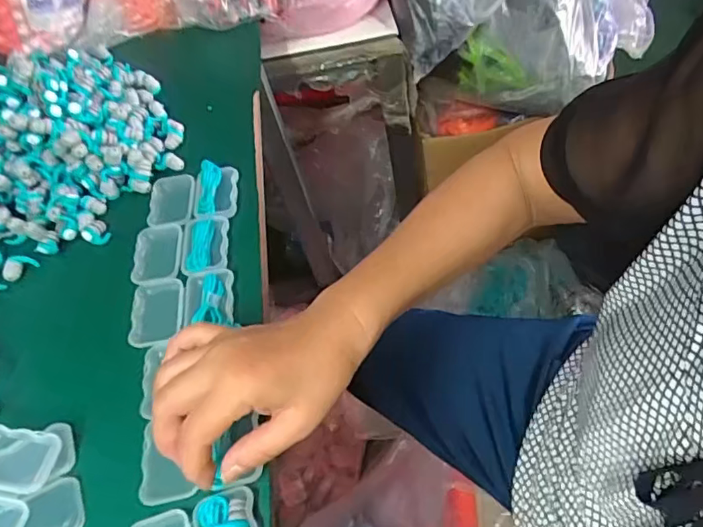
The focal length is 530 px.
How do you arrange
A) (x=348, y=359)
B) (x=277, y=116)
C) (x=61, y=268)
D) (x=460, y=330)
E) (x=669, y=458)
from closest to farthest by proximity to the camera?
(x=669, y=458) < (x=348, y=359) < (x=61, y=268) < (x=460, y=330) < (x=277, y=116)

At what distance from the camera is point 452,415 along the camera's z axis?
52.3cm

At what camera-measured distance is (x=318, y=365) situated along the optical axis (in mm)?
315

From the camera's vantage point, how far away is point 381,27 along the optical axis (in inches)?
30.10

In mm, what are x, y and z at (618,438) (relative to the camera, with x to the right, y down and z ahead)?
(159, 105, 299)

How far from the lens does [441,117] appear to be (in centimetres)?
96.9

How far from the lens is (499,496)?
0.507 meters

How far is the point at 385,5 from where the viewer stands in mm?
795

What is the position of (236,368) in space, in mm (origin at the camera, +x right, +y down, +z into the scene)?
(-62, 58, 304)

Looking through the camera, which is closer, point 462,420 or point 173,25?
point 462,420

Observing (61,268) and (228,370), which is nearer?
(228,370)

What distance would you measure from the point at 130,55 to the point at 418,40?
1.261 feet

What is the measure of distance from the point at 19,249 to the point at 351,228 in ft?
2.300

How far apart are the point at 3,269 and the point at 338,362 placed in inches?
12.93

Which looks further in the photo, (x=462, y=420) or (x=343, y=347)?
(x=462, y=420)

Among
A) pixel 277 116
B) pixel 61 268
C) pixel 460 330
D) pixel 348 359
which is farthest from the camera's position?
pixel 277 116

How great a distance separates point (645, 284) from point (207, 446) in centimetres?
27.2

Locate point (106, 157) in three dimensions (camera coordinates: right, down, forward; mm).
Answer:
(-217, -95, 509)

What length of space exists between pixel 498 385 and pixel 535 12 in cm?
61.0

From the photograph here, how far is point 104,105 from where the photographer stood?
0.548 metres

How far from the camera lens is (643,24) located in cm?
100.4

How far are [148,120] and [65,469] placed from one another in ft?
1.071

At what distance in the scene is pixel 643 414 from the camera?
0.919 ft
